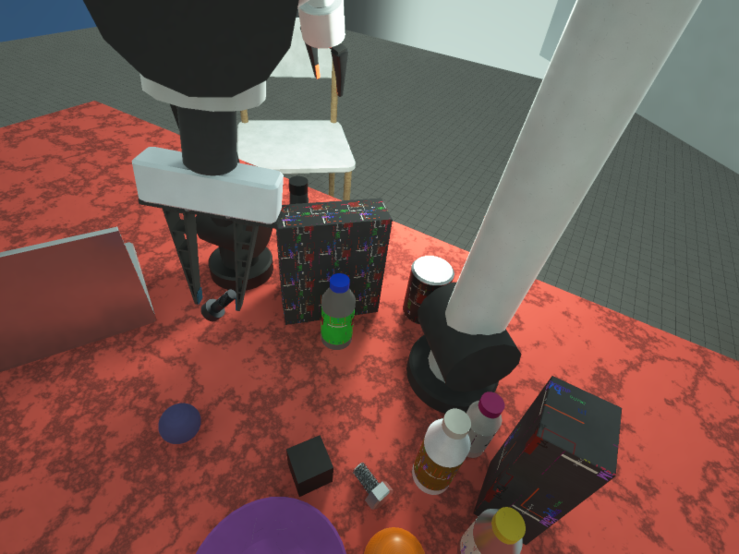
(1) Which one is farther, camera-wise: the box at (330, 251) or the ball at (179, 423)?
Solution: The box.
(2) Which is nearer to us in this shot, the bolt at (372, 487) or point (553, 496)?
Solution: Point (553, 496).
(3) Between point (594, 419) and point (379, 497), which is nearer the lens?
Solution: Point (594, 419).
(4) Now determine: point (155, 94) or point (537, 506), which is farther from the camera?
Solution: Point (537, 506).
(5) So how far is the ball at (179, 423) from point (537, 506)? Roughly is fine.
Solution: Approximately 44 centimeters.
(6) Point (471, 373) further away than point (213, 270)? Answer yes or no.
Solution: No.
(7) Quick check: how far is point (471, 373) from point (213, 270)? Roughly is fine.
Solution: Approximately 49 centimeters.
